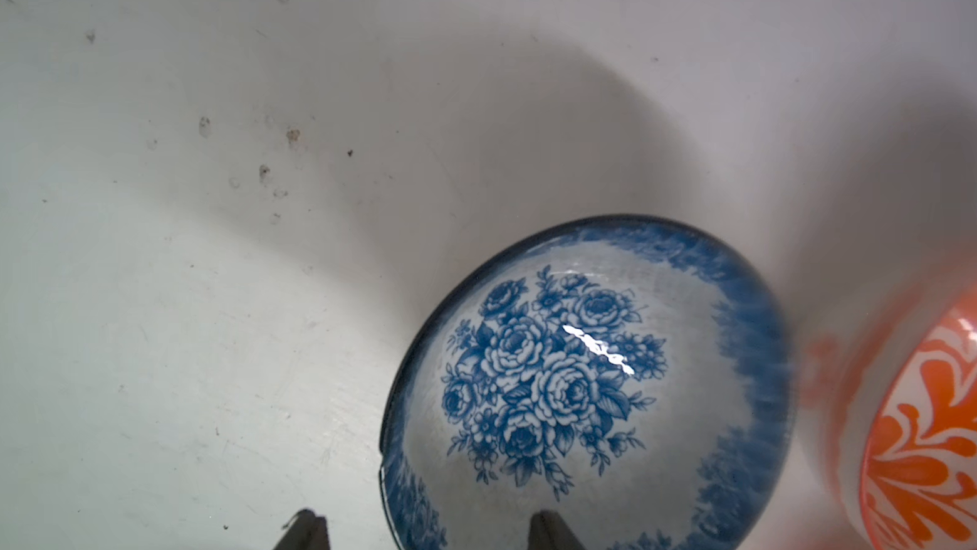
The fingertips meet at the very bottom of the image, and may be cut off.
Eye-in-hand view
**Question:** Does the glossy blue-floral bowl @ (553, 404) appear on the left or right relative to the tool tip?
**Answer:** Right

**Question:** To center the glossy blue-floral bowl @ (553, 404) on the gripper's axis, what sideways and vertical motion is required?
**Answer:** Right 4.7 centimeters; down 2.2 centimeters

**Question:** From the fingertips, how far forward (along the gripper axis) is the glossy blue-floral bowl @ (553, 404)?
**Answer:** Around 6.5 centimeters

